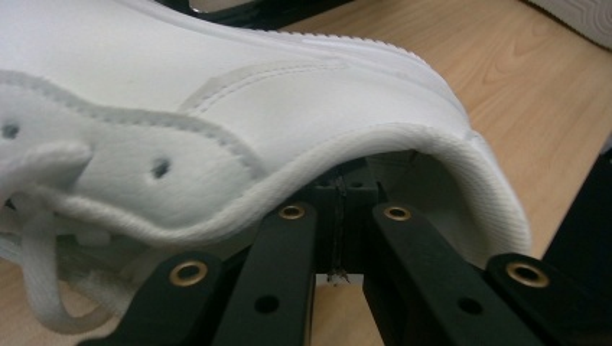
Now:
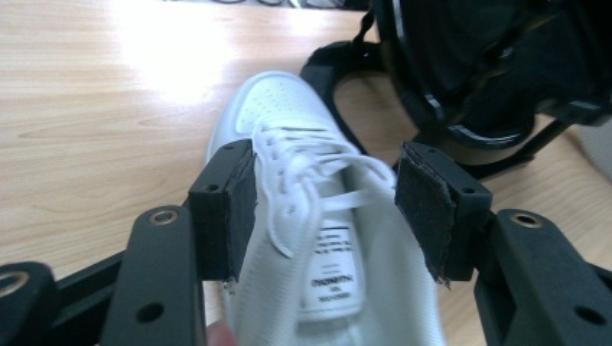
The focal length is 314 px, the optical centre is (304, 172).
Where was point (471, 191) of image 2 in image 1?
on the gripper
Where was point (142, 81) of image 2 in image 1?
out of view
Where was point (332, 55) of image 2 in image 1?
out of view
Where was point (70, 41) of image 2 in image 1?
out of view
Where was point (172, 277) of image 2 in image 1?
on the gripper
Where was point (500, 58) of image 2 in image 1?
out of view
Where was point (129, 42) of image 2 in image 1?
out of view
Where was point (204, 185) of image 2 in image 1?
on the gripper
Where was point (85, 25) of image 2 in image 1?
out of view
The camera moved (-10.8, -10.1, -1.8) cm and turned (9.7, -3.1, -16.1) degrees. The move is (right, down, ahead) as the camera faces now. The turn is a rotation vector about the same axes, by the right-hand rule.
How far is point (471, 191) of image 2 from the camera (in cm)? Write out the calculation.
Match in image 1: it moves with the camera, so can't triangulate
Depth by eye ≈ 7.8 cm
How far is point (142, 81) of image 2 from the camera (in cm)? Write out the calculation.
Match in image 1: out of view, so can't triangulate
Depth by eye ≈ 27.9 cm
